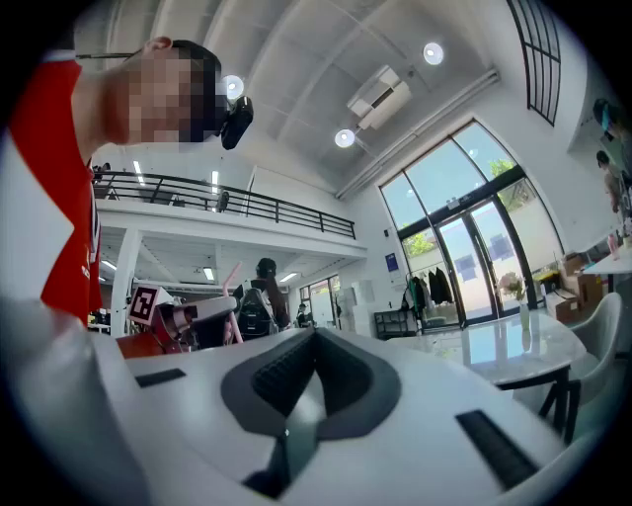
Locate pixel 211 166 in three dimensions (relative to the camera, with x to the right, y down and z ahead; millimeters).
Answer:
(-3715, -2943, 4154)

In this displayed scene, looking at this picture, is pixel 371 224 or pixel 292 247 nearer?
pixel 292 247

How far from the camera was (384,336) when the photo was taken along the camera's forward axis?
3330mm

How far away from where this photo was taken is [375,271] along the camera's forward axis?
157.27 inches

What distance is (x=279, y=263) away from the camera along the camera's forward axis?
4162 mm

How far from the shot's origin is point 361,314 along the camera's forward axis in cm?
367.7

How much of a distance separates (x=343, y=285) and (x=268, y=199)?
3457mm

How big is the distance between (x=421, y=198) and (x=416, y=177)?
27.24 inches

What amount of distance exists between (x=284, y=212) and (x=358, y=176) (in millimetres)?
2557

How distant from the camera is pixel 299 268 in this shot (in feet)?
16.009

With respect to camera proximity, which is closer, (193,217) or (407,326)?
(193,217)

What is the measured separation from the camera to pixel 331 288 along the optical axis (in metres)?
5.328

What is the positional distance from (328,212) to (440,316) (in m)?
4.125

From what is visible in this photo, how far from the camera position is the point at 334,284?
5.257m

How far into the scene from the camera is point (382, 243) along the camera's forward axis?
393.4 cm

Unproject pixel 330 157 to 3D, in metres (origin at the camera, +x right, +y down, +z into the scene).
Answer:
(0.421, -3.261, 4.722)

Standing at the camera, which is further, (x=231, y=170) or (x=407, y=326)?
(x=231, y=170)
